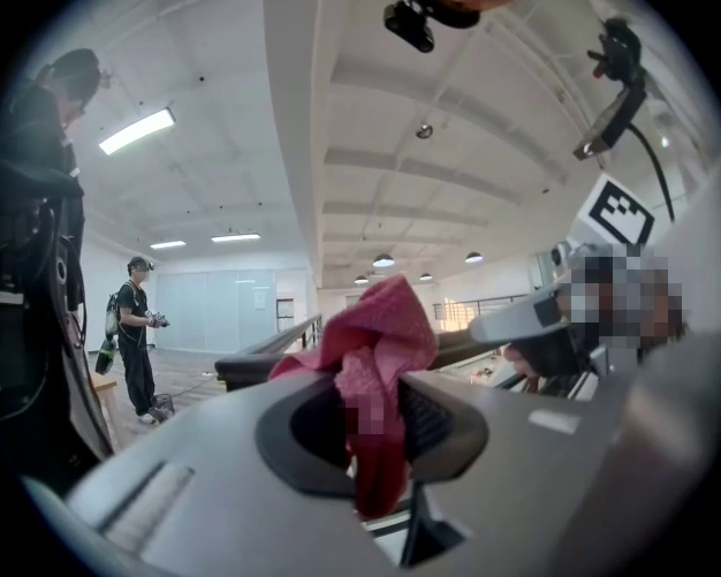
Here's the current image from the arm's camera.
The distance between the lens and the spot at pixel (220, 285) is 385 cm.
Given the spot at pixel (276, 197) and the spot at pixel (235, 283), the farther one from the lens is the spot at pixel (235, 283).
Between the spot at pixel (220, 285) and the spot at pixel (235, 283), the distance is 43 cm.
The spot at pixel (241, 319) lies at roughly 388 cm from the camera.
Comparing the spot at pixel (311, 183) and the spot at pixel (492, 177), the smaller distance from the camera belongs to the spot at pixel (311, 183).
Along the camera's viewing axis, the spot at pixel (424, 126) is 122 cm out.
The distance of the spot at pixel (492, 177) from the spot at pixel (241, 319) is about 679 cm.
